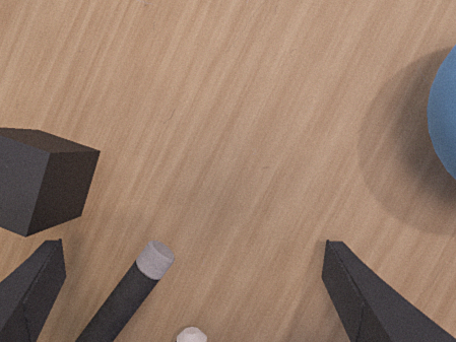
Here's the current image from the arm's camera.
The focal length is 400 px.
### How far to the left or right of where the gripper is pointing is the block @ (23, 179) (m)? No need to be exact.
Approximately 0.06 metres left.

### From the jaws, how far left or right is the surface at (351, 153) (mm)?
61 millimetres right or so.

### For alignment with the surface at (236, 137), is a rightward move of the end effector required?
yes

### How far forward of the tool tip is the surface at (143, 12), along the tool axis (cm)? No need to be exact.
About 5 centimetres.

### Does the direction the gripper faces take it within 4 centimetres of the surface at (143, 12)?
no

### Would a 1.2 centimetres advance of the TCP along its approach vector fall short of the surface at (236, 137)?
yes

